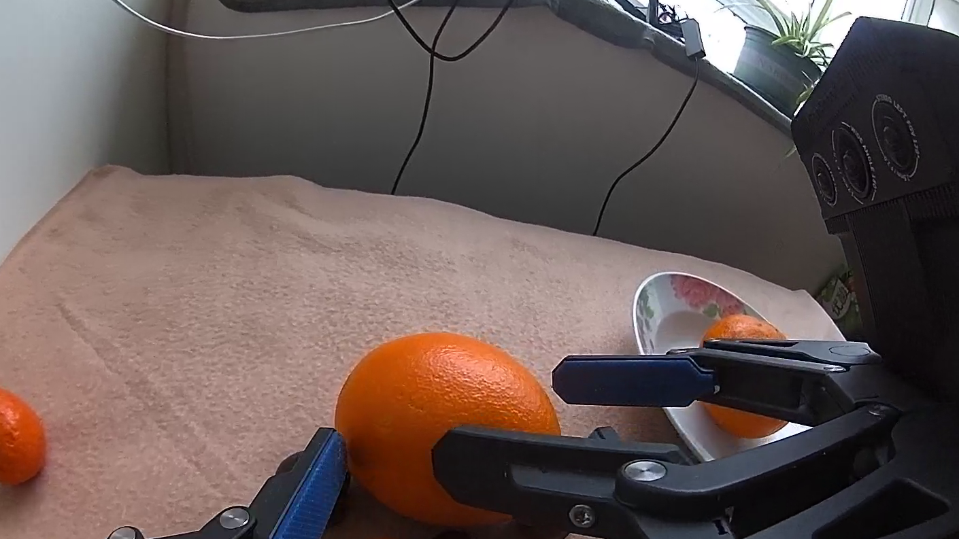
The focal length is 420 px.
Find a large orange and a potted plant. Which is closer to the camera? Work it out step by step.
Large orange: pixel (423, 386), depth ≈ 11.6 cm
Potted plant: pixel (785, 85), depth ≈ 40.0 cm
Compare the depths: 11.6 < 40.0
Answer: large orange
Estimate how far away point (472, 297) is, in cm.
22.8
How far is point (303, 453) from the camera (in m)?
0.10
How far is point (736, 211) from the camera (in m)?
0.50
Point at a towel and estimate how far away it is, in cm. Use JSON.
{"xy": [181, 327], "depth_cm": 16.0}
